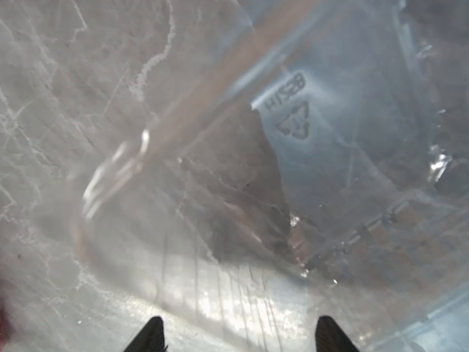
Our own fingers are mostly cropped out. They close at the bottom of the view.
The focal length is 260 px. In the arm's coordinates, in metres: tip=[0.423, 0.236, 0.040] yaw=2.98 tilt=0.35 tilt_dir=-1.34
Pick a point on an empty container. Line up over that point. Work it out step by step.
Empty container: at (231, 301)
Spot straight below the gripper: (250, 292)
Offset right in the picture ≈ -0.009 m
Offset up in the picture ≈ -0.006 m
Picture right, in the arm's axes = (cos(yaw), sin(yaw)) = (cos(2.98), sin(2.98)) = (-0.987, 0.161)
Picture up, in the arm's axes = (-sin(yaw), cos(yaw)) = (-0.161, -0.987)
Move = offset right * picture right + offset up * picture up = -0.009 * (-0.987, 0.161) + (-0.006) * (-0.161, -0.987) = (0.010, 0.004) m
Goal = tip + move = (0.423, 0.236) + (0.010, 0.004) = (0.433, 0.240) m
Length of the move = sqrt(0.010^2 + 0.004^2) = 0.011 m
Lined up already (within 0.02 m)? 0.011 < 0.02, so yes
